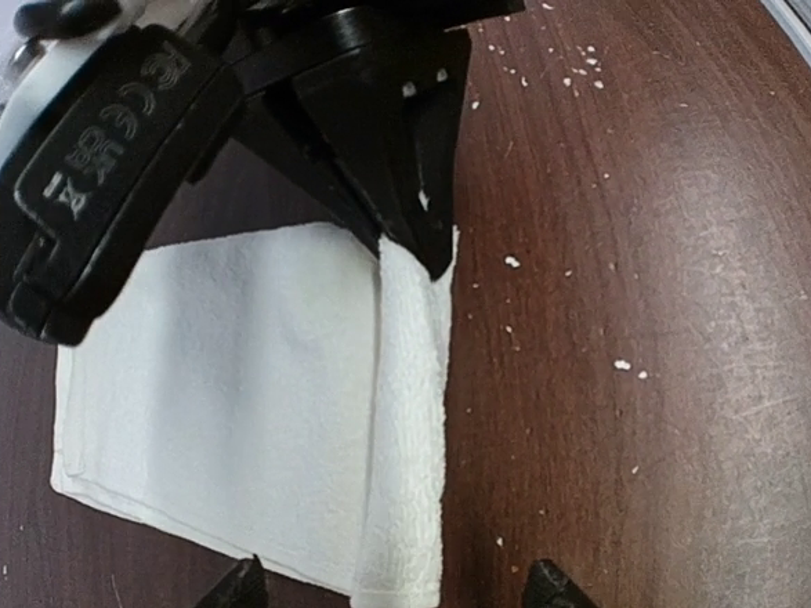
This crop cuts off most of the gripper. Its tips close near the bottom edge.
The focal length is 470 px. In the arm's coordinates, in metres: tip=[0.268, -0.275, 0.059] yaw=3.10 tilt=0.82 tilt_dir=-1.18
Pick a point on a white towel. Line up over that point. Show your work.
White towel: at (249, 408)
Going straight down, the gripper lands at: (418, 574)
Error right in the picture ≈ -0.080 m
Error up in the picture ≈ 0.052 m
Picture right, in the arm's axes = (cos(yaw), sin(yaw)) = (cos(3.10), sin(3.10)) = (-0.999, 0.042)
Picture up, in the arm's axes = (-sin(yaw), cos(yaw)) = (-0.042, -0.999)
Move = error right × picture right + error up × picture up = -0.080 × (-0.999, 0.042) + 0.052 × (-0.042, -0.999) = (0.078, -0.055) m
New position = tip + move = (0.268, -0.275) + (0.078, -0.055) = (0.346, -0.330) m
Length of the move = √(0.078² + (-0.055)²) = 0.095 m
Already lined up (within 0.02 m)? 0.095 ≥ 0.02, so no
